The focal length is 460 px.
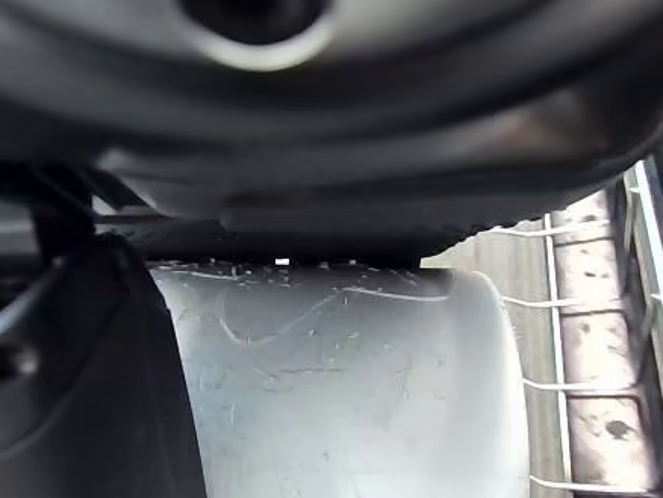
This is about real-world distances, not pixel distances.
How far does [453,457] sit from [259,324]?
4.8cm

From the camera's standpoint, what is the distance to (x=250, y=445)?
87 millimetres

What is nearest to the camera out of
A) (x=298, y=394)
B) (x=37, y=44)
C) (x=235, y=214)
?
(x=37, y=44)

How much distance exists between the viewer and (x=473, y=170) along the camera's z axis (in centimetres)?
6.3

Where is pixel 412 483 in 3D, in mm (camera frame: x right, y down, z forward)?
(16, 46, 86)

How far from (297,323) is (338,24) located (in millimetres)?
62

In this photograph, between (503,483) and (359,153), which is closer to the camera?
(359,153)

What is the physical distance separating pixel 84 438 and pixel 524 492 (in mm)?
79

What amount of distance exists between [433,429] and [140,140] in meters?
0.075

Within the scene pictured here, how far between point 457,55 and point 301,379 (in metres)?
0.065

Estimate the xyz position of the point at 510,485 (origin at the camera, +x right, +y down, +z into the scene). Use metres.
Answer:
(0.034, 0.045, 0.086)

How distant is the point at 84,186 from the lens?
0.061 meters

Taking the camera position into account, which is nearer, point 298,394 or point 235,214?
point 235,214

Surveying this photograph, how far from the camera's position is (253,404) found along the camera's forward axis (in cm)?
9.0

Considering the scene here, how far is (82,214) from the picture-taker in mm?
59

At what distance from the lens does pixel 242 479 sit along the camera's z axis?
0.084m

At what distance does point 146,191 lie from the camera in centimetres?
6.4

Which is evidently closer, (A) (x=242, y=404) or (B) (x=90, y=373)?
(B) (x=90, y=373)

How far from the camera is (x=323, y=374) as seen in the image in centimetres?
9.3

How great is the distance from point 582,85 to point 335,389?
0.065 meters

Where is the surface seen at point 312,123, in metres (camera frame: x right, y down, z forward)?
(-0.002, -0.015, 0.057)

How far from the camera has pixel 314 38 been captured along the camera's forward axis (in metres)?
0.051

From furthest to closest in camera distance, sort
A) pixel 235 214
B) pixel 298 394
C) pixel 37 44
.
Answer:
pixel 298 394
pixel 235 214
pixel 37 44
